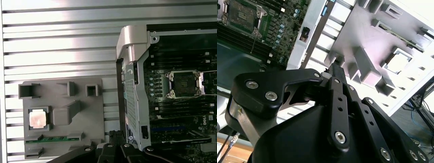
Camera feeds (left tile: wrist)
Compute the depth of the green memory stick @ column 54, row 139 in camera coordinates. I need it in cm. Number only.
34.8
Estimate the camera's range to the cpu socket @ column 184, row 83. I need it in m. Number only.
0.360
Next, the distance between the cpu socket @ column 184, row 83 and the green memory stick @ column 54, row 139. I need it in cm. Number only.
37.5
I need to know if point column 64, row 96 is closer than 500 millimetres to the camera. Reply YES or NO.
YES.
